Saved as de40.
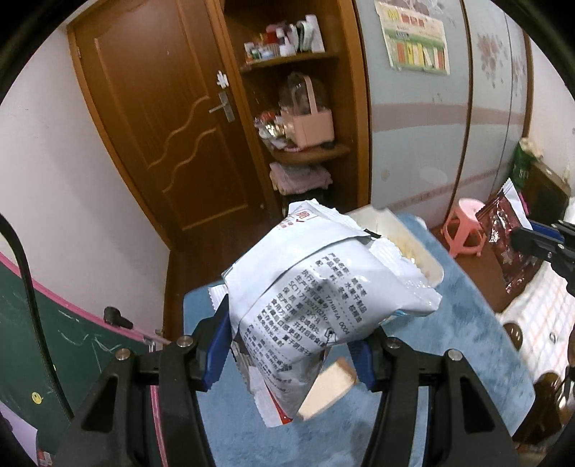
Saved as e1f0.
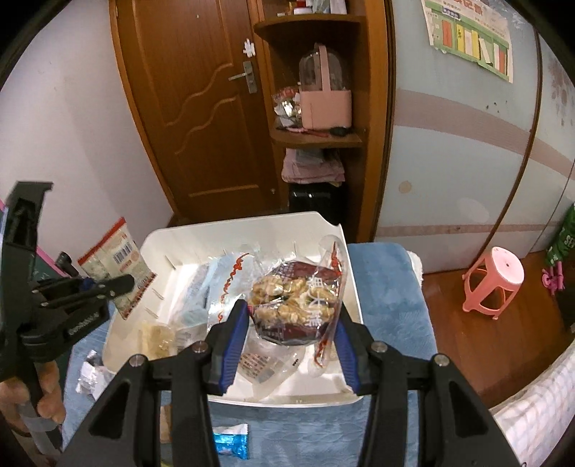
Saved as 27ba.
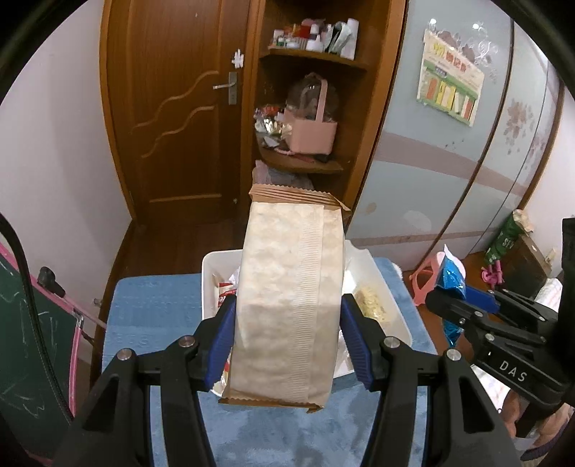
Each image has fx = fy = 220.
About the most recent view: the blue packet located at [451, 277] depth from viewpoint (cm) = 13.0
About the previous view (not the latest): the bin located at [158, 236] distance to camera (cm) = 32.8
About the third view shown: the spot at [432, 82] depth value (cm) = 48.8
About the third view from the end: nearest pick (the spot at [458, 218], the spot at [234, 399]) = spot at [234, 399]
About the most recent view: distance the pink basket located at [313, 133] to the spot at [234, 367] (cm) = 83.2
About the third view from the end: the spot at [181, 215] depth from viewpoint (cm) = 146.1
